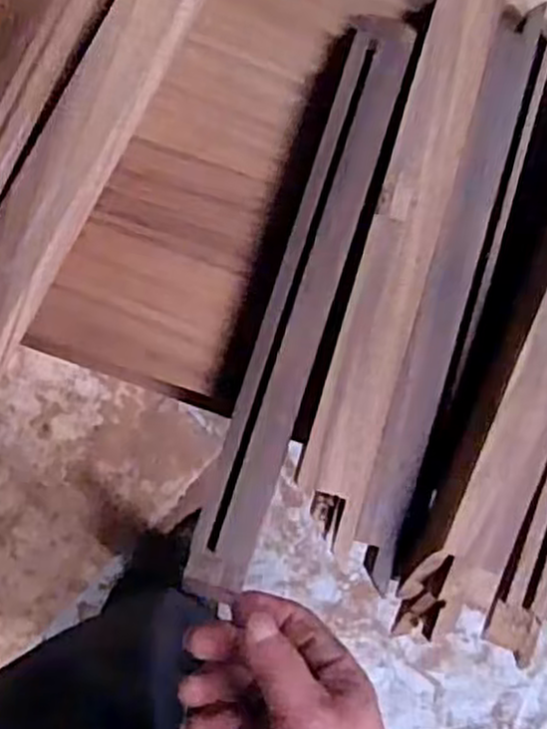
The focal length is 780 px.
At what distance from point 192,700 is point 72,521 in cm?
86.8

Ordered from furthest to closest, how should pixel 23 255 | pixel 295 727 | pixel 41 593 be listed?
pixel 41 593
pixel 23 255
pixel 295 727

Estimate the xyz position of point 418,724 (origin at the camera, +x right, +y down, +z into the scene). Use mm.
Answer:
(234, 577, 1255)

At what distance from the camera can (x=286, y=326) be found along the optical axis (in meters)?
0.39

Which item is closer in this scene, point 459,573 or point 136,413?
point 459,573

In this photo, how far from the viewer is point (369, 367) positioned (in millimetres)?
395

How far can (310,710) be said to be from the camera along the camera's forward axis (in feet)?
1.18

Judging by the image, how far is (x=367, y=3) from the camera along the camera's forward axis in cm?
43.8

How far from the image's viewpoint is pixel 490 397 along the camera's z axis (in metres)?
0.38

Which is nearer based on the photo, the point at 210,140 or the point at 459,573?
the point at 459,573

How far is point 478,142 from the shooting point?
405 mm

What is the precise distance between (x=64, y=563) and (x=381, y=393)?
3.124ft

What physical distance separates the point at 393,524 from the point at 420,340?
0.309 feet

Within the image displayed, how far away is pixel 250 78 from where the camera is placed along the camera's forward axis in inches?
17.08

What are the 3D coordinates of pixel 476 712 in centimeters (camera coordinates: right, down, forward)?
(32.7, 56.0, 125.6)

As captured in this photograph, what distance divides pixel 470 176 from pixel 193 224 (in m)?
0.15

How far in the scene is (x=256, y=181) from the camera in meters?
0.43

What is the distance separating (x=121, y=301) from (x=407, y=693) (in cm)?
105.1

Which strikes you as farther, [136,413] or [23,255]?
[136,413]

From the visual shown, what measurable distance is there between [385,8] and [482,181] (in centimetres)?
12.3

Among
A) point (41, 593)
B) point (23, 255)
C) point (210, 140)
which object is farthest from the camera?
point (41, 593)

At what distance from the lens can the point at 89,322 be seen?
0.42 meters

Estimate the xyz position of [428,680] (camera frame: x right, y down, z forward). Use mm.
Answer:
(252, 512, 1264)
